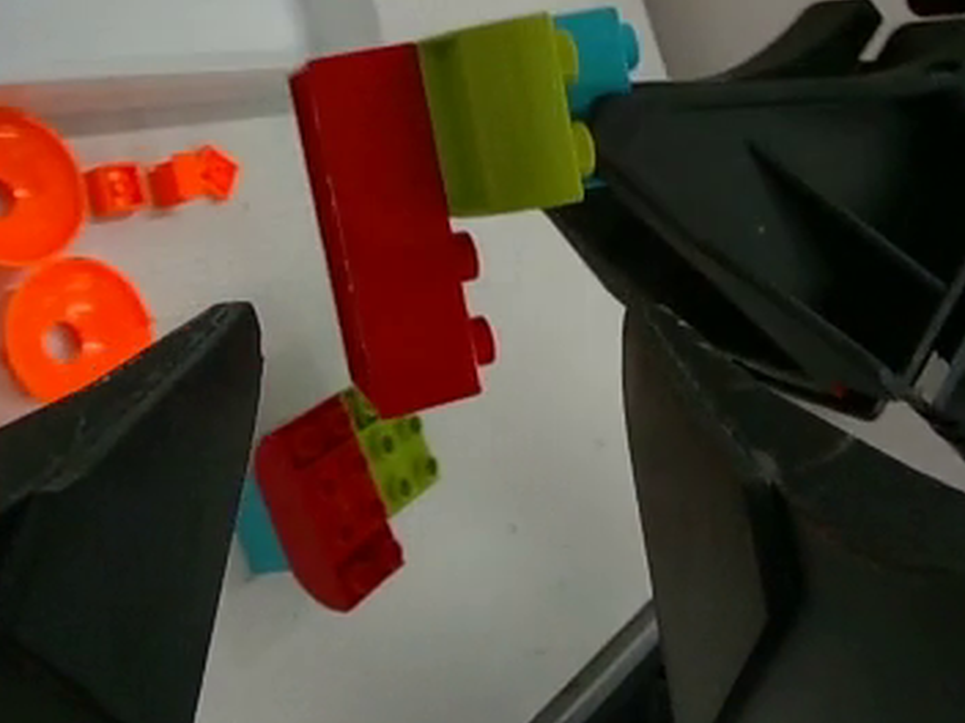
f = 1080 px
L/R offset to the lime green brick @ column 511, row 151 from the tips? Reply in plain English.
Around 0.8 cm to the right.
Relative to the TCP, is the translucent orange round lego @ column 72, row 319 off to the right?
Nope.
After a 7 cm push forward along its pointing axis, is the end effector still shy of the lime green brick @ column 511, row 151?
Nope.
how much further does the gripper need to advance to be level with the translucent orange round lego @ column 72, row 319
Reply in plain English.
9.4 cm from the fingertips.
